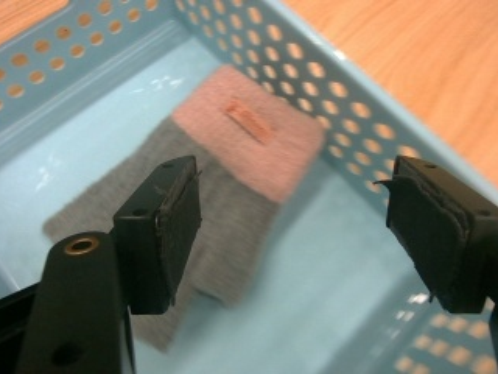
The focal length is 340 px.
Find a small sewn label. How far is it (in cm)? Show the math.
Location: (251, 122)
Opposite edges: (227, 103), (271, 139)
Apparent size = √((271 - 227)² + (139 - 103)²) = 57 px
True size ≈ 3.6 cm
Distance = focal length × true size / apparent size = 340 × 3.6 / 57 = 21.5 cm
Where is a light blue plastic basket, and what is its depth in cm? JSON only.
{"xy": [55, 105], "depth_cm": 23.1}
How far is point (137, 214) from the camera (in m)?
0.07
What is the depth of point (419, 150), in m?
0.15
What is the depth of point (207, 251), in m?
0.20
